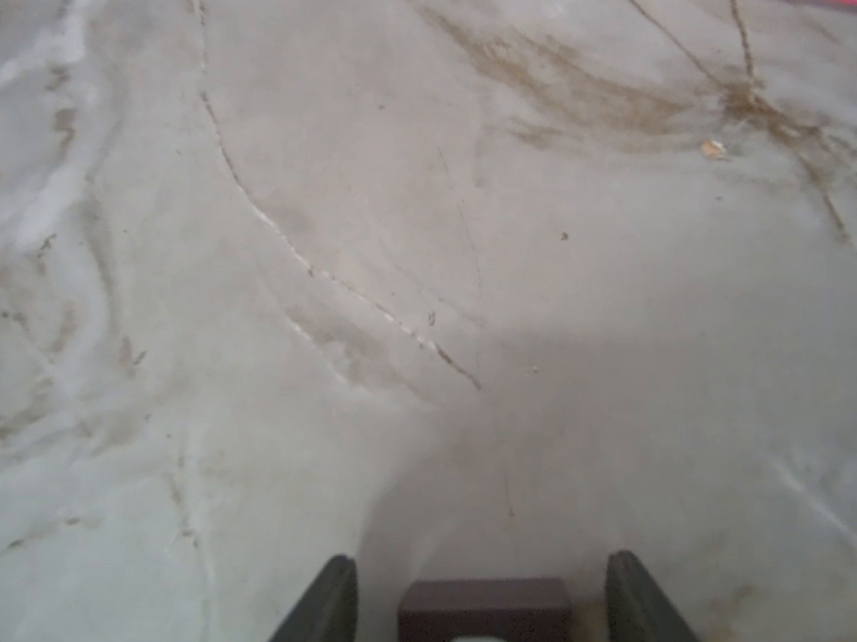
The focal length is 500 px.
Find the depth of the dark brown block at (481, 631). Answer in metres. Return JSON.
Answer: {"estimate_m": 0.082}
